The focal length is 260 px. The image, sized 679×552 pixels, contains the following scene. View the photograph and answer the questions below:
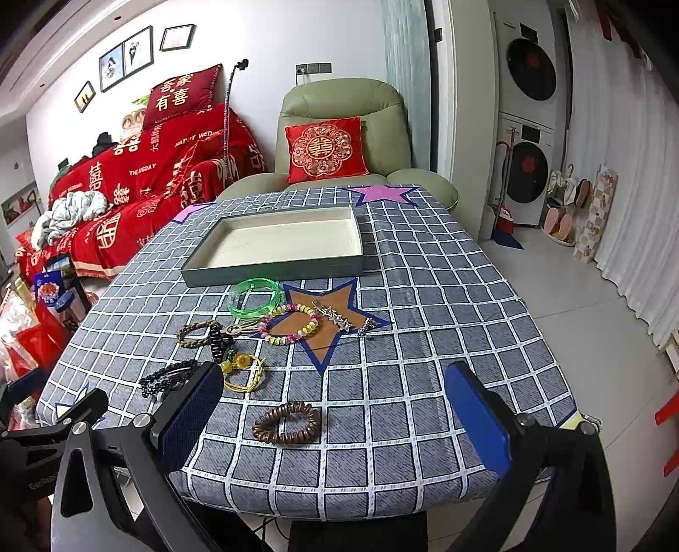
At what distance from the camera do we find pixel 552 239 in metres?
1.659

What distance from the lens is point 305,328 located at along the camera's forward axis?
0.296 metres

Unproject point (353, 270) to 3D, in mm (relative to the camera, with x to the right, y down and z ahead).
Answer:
(21, -8, 377)

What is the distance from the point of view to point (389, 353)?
268 millimetres

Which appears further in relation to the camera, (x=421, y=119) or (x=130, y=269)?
(x=421, y=119)

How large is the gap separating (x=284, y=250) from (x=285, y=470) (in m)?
0.353

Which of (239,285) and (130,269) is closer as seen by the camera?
(239,285)

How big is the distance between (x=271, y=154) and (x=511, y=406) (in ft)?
6.668

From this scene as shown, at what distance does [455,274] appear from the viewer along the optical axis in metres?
0.384

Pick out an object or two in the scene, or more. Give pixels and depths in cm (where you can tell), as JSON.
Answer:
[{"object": "pastel bead bracelet", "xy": [290, 323]}, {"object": "black bead hair clip", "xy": [170, 378], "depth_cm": 22.8}, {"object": "brown coil hair tie", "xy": [287, 423]}, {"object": "yellow cord bracelet", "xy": [243, 372]}, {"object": "shallow grey tray", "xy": [272, 271], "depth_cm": 37.0}, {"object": "green bangle", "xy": [255, 298]}]

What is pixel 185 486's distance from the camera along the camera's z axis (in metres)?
0.145

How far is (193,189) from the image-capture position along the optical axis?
3.470ft

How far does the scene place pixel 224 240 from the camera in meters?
0.505

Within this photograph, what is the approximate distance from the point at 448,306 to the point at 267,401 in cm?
24.7

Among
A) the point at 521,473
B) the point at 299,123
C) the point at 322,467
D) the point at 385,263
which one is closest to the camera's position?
the point at 521,473

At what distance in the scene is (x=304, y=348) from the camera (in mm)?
281

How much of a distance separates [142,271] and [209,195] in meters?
0.768

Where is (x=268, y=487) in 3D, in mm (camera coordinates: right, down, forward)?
(-56, 168, 153)
